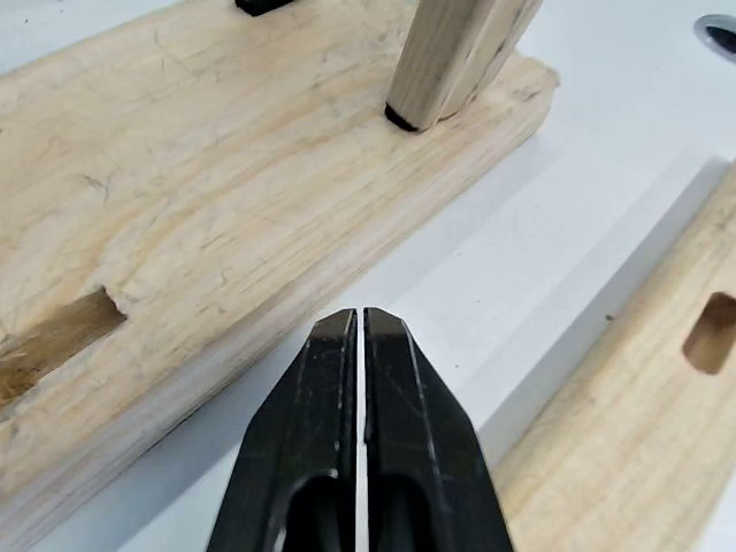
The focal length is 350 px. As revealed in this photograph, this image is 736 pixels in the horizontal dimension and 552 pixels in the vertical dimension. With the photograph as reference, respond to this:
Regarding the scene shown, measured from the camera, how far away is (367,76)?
0.132 meters

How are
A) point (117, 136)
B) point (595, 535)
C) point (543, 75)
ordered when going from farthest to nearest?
point (543, 75) → point (117, 136) → point (595, 535)

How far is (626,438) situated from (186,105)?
0.547ft

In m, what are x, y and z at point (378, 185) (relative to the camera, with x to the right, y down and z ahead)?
(0.005, -0.036, 0.111)

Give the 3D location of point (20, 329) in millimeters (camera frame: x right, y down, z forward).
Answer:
(-83, 7, 83)

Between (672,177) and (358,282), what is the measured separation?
0.144 meters

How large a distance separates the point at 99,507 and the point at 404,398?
91 millimetres

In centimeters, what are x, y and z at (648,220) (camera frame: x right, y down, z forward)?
(11.3, -3.1, 13.9)

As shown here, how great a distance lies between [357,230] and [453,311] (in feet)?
0.147

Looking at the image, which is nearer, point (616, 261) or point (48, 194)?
point (48, 194)

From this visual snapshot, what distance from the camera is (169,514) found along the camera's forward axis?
0.300 feet

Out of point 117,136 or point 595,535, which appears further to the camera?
point 117,136

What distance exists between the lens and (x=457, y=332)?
11.8 cm

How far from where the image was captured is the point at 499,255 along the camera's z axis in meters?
0.131

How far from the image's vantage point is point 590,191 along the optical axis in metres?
0.145

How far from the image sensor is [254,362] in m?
0.107

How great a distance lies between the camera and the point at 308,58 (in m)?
0.134

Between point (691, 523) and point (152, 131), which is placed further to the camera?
point (152, 131)

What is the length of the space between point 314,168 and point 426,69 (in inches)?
1.83

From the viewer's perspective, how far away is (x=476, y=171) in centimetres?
13.9

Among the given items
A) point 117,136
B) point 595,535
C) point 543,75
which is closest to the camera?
point 595,535

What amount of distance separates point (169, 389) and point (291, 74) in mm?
116

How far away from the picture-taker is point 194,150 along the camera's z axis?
10.9cm
